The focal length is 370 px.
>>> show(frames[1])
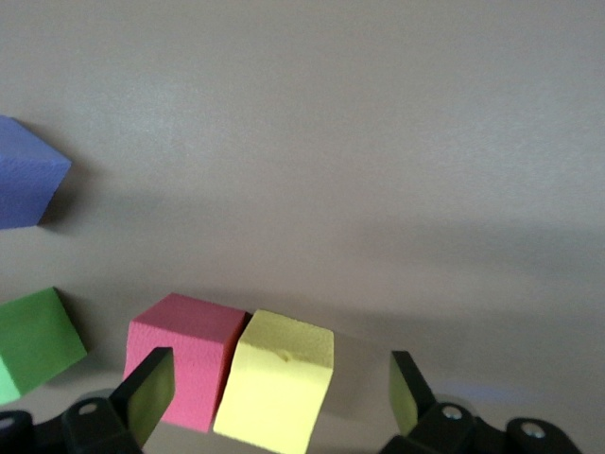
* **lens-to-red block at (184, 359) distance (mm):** 220
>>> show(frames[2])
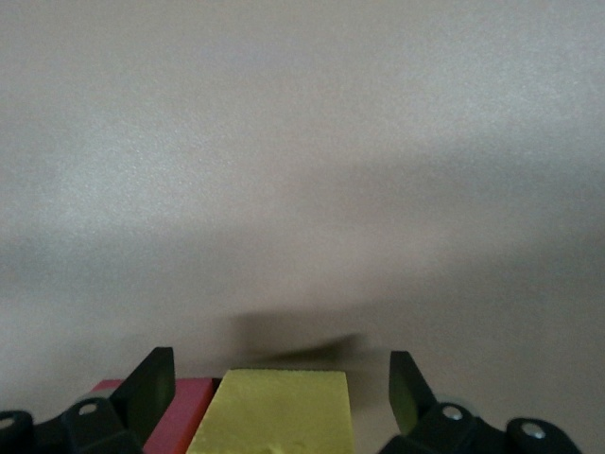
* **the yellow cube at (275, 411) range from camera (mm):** 151
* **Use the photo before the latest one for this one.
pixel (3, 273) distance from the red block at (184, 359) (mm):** 183
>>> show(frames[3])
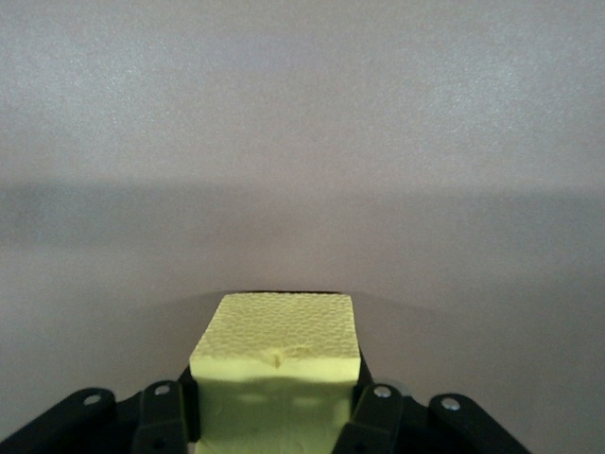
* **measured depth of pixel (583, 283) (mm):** 174
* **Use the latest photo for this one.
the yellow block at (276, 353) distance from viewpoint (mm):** 123
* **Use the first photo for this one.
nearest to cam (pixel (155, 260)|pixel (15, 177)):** pixel (15, 177)
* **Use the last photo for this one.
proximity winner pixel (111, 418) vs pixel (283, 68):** pixel (111, 418)
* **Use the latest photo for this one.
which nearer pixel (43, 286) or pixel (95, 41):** pixel (95, 41)
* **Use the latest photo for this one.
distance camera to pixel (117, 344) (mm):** 186
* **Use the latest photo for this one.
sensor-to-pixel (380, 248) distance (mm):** 172
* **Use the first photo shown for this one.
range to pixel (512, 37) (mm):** 234
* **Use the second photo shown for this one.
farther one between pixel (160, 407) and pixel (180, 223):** pixel (180, 223)
